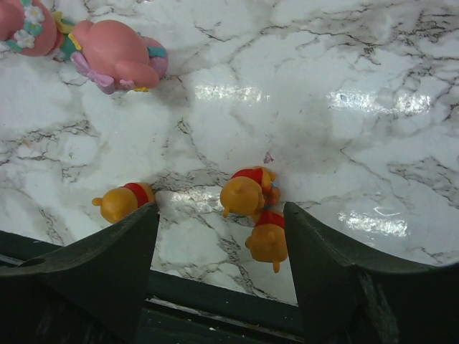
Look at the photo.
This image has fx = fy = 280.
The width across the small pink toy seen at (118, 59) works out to 4.1 cm.
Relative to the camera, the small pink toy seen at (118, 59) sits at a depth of 16.7 cm.
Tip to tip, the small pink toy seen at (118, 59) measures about 5.9 cm.
